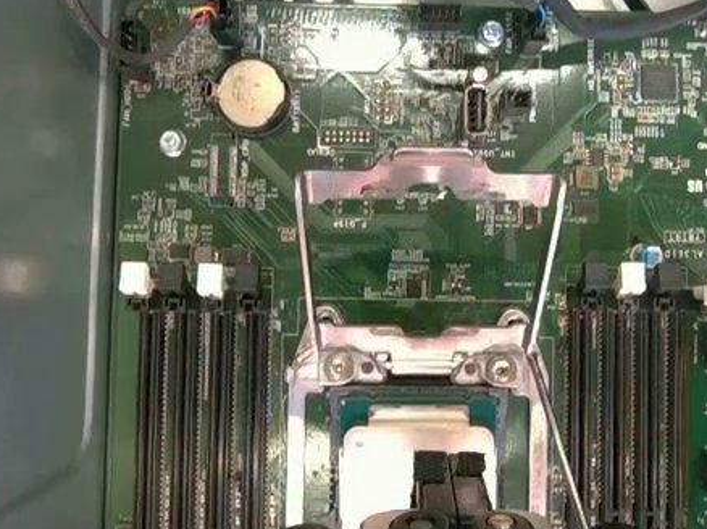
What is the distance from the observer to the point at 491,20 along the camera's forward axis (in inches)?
7.38

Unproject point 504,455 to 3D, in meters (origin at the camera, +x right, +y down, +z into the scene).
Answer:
(0.044, 0.055, 0.184)

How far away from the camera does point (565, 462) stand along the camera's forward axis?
184 mm

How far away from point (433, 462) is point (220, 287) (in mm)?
71

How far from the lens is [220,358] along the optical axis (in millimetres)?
189

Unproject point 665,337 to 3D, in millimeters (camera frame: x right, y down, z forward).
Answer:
(91, 22, 180)

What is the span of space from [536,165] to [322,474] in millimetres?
110

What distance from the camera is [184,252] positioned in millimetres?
193

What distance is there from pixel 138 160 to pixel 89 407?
7.2cm

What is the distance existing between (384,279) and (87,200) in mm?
86

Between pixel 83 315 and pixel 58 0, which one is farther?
pixel 83 315

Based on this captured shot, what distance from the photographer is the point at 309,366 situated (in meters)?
0.19

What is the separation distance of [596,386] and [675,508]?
0.136 feet

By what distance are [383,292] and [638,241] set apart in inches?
3.07

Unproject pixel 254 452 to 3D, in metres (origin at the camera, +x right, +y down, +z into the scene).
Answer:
(-0.028, 0.054, 0.190)

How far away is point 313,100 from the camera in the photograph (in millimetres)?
191

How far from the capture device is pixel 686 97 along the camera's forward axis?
0.604ft

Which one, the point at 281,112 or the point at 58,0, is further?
the point at 281,112

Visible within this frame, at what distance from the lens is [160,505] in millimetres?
191

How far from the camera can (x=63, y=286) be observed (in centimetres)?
17.2
